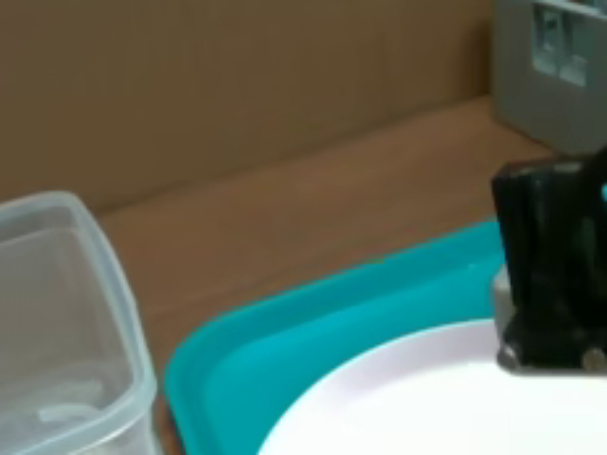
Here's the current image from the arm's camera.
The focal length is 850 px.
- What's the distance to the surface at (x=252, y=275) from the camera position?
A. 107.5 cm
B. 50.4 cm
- B.
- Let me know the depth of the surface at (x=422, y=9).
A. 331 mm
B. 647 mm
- B.
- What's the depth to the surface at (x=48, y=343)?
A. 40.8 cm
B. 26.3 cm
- A.
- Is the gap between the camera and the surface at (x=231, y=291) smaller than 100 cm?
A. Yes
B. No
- A.
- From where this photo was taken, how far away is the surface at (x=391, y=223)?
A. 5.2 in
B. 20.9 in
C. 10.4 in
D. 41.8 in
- B.
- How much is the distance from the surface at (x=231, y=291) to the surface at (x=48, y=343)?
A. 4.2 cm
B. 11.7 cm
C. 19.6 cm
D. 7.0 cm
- B.
